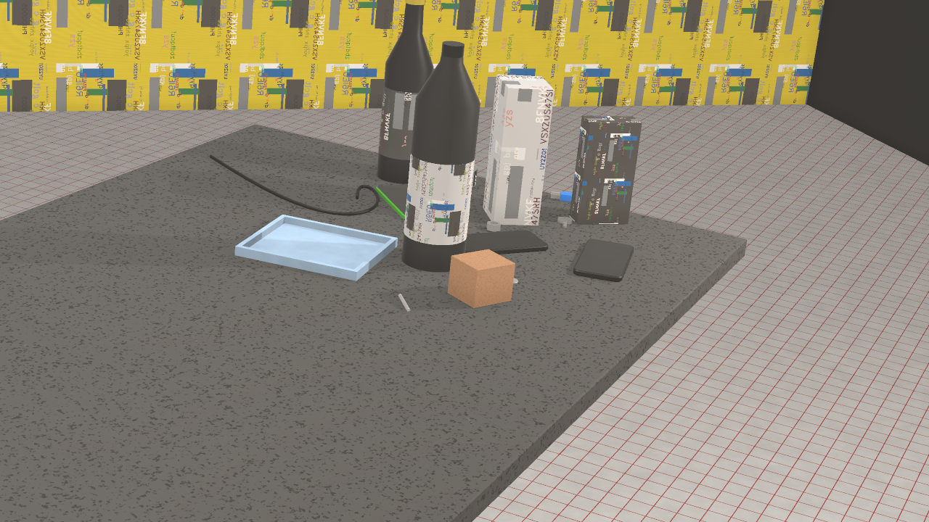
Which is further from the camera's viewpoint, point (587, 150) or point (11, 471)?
point (587, 150)

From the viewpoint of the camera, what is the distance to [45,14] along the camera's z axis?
17.853ft

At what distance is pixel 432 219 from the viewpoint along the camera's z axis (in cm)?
221.7

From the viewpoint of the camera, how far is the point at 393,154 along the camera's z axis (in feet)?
8.482

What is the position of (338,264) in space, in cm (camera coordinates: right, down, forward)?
(-17.2, 0.5, 222.5)

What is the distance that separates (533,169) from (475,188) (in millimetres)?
201

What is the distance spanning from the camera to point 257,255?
222.0 centimetres

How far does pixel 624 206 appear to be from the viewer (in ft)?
8.219

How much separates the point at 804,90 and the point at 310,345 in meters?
5.027

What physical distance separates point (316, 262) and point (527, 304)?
0.291m

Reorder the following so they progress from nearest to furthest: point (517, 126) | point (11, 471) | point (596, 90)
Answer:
point (11, 471), point (517, 126), point (596, 90)

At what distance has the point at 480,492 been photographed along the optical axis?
166.6cm

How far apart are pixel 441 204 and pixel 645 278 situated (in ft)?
1.043

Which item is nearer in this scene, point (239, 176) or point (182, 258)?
point (182, 258)

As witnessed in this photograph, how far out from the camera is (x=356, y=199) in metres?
2.507

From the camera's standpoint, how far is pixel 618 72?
6325 mm

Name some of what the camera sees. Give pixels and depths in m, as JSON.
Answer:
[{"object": "bottle", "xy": [441, 164], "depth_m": 2.190}, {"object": "box", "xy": [604, 170], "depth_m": 2.473}]

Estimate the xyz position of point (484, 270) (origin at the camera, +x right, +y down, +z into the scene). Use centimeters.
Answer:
(2.6, 1.2, 212.0)
